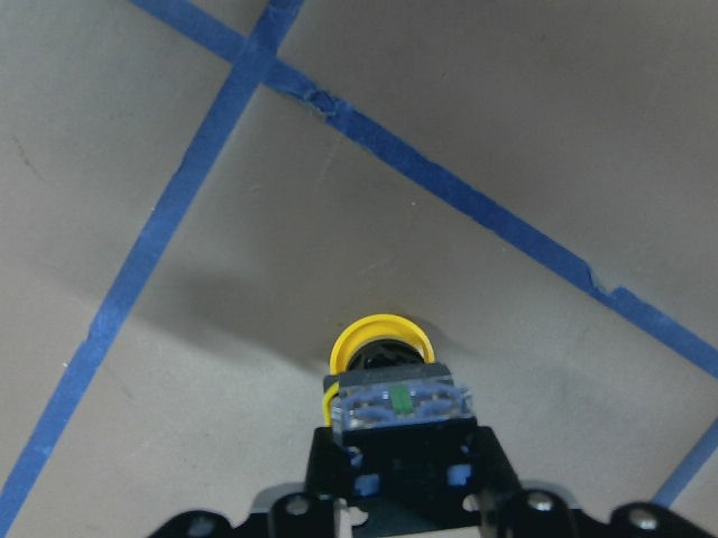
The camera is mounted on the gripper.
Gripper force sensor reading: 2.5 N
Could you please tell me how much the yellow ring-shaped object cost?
I'm sorry, but the photo can't tell me its price.
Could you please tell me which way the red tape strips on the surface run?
The tape strips are actually blue rather than red, and they run diagonally across the surface.
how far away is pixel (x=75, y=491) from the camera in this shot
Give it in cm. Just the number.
20.8
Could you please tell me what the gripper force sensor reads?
The gripper force sensor reads 2.5 N.
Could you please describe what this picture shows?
The picture looks down past a black gripper at a round yellow-rimmed object with a dark center, on a grayish surface marked with crossing strips of blue tape.
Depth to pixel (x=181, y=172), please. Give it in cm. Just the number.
18.4
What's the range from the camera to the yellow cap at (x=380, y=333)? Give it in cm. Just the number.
19.5
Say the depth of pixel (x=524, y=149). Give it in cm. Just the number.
19.0
